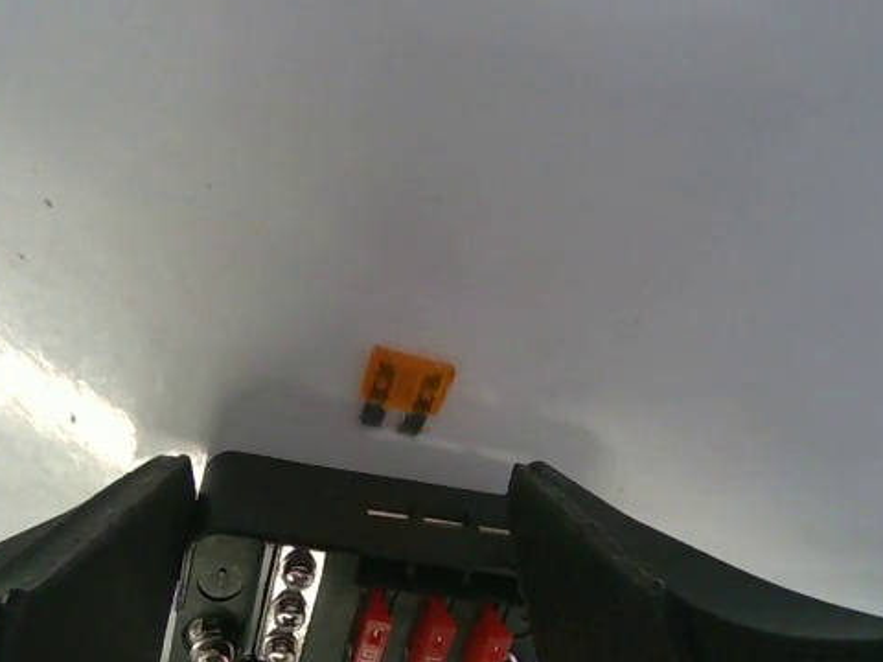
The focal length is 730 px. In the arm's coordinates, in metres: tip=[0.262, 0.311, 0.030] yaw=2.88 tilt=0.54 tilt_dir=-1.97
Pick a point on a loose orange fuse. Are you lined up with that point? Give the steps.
Loose orange fuse: at (409, 385)
Going straight down, the gripper lands at: (333, 442)
Gap right in the picture: about 0.017 m
Gap up in the picture: about 0.014 m
Picture right, in the arm's axes = (cos(yaw), sin(yaw)) = (cos(2.88), sin(2.88)) = (-0.966, 0.259)
Picture up, in the arm's axes = (-sin(yaw), cos(yaw)) = (-0.259, -0.966)
Move = gap right * picture right + gap up * picture up = 0.017 * (-0.966, 0.259) + 0.014 * (-0.259, -0.966) = (-0.020, -0.009) m
Target = tip + move = (0.262, 0.311) + (-0.020, -0.009) = (0.242, 0.302) m
Length of the move = sqrt((-0.020)^2 + (-0.009)^2) = 0.022 m
Lined up (within 0.02 m)? 0.022 >= 0.02, so no
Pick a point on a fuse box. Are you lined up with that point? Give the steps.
Fuse box: at (359, 648)
Going straight down, the gripper lands at: (333, 442)
Gap right in the picture: about 0.004 m
Gap up in the picture: about -0.033 m
Picture right, in the arm's axes = (cos(yaw), sin(yaw)) = (cos(2.88), sin(2.88)) = (-0.966, 0.259)
Picture up, in the arm's axes = (-sin(yaw), cos(yaw)) = (-0.259, -0.966)
Move = gap right * picture right + gap up * picture up = 0.004 * (-0.966, 0.259) + (-0.033) * (-0.259, -0.966) = (0.005, 0.033) m
Target = tip + move = (0.262, 0.311) + (0.005, 0.033) = (0.267, 0.344) m
Length of the move = sqrt(0.005^2 + 0.033^2) = 0.033 m
Lined up (within 0.02 m)? 0.033 >= 0.02, so no
